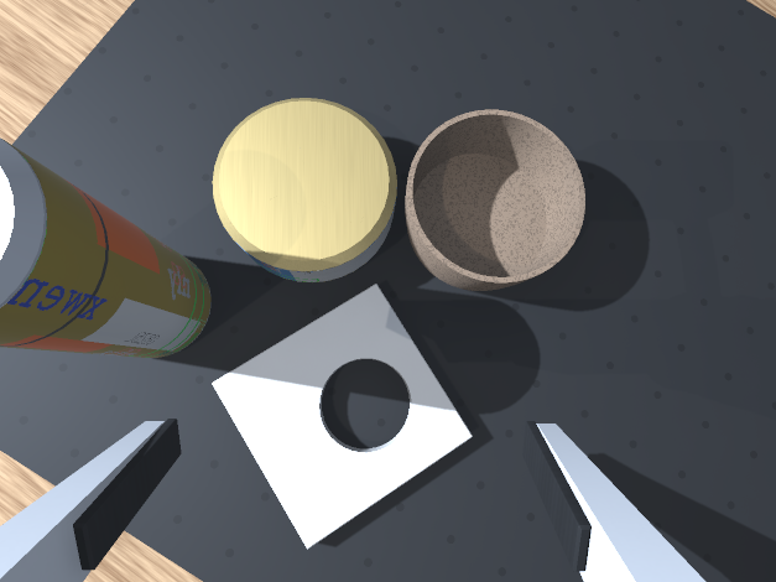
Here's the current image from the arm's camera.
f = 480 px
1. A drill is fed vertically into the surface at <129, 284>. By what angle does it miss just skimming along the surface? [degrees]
0 deg
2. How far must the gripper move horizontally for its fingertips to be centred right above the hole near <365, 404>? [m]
0.003m
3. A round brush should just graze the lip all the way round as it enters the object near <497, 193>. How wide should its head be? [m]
0.078m
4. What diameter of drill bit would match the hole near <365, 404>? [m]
0.044m
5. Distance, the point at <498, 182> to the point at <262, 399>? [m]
0.163m
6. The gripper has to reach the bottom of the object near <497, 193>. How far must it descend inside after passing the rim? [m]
0.035m
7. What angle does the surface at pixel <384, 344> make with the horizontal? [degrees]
0 deg
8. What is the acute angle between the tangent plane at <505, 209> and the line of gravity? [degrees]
90 deg
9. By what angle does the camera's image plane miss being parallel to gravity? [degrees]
80 deg
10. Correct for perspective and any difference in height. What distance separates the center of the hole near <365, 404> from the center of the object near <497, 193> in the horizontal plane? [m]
0.112m
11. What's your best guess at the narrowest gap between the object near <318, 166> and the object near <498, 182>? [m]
0.004m
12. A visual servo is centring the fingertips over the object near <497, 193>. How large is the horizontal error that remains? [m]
0.114m
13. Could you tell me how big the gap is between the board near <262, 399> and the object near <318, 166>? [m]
0.012m
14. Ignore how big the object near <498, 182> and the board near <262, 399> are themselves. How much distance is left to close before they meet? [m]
0.026m
